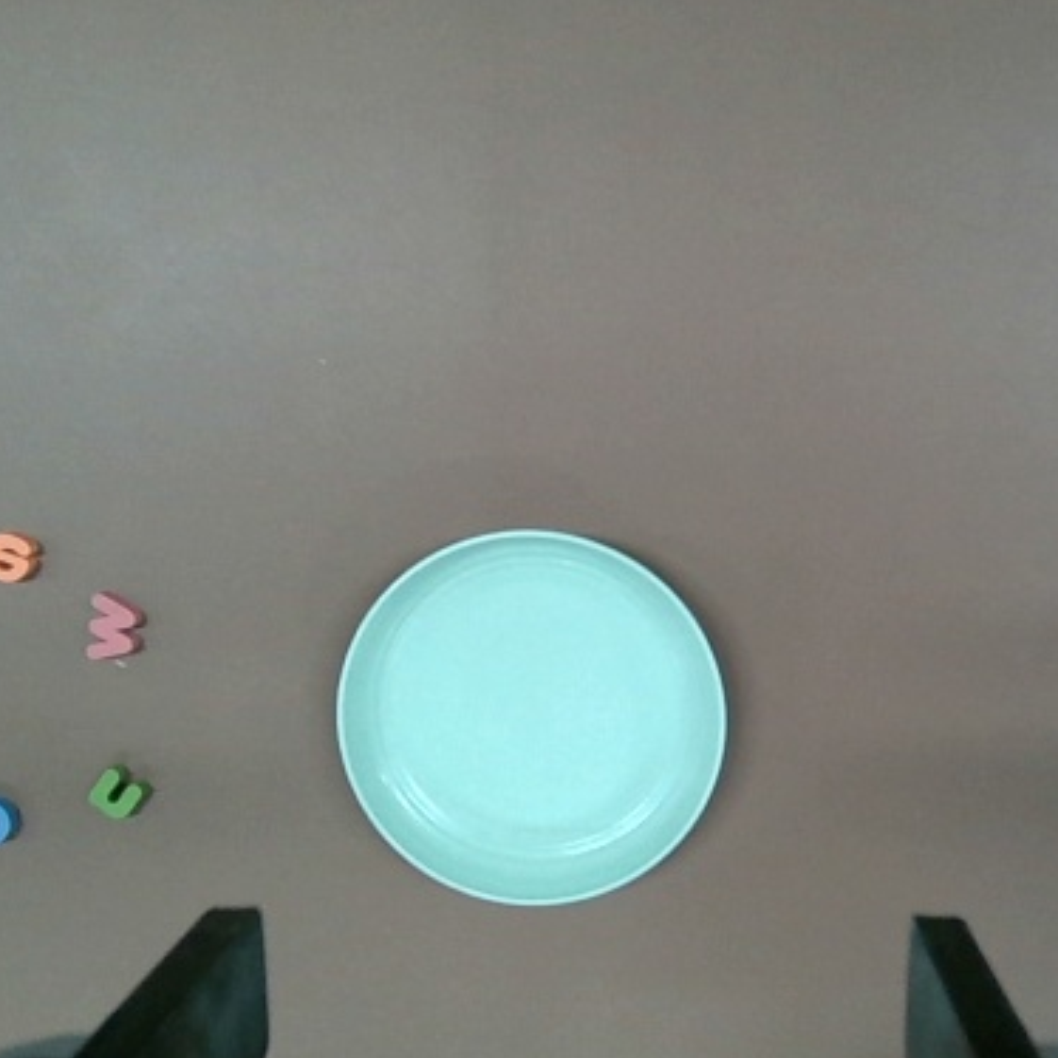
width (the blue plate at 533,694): 0.198 meters
